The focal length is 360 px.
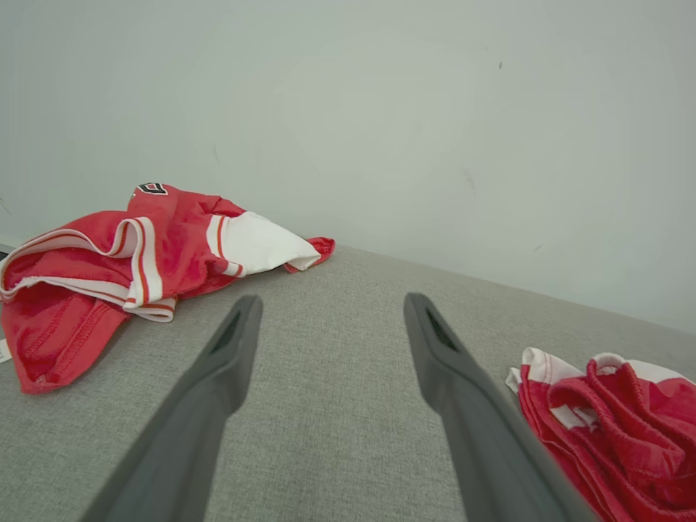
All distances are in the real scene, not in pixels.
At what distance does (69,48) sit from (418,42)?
546 mm

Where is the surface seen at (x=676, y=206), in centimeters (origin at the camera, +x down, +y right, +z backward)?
(-8.7, 52.0, -58.2)

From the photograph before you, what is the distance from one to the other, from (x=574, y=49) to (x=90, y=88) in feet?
2.42

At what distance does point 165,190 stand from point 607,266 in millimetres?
697

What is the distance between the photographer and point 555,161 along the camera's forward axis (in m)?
0.56

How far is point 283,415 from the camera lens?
20.7 centimetres

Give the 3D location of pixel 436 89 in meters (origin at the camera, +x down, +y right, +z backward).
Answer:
(-0.249, 0.127, -0.523)

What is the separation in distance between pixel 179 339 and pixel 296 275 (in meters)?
0.13

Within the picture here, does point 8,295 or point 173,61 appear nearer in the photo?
point 8,295

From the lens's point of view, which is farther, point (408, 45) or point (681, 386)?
point (408, 45)

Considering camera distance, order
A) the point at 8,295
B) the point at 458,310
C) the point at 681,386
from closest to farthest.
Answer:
the point at 8,295, the point at 681,386, the point at 458,310

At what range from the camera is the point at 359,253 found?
1.384ft

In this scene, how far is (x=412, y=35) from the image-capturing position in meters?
0.49

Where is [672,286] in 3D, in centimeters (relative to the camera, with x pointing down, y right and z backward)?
(4.4, 56.6, -64.7)

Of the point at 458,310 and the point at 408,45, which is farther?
the point at 408,45

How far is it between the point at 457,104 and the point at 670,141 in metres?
0.32

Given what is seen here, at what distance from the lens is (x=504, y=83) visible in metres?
0.51

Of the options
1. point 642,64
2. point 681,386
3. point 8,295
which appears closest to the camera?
point 8,295

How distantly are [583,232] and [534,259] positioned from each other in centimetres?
8.5

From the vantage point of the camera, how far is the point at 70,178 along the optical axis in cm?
62.8

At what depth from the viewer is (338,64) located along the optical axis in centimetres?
51.3

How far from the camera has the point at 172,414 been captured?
0.06 metres

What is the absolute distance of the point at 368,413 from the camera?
22.1 cm
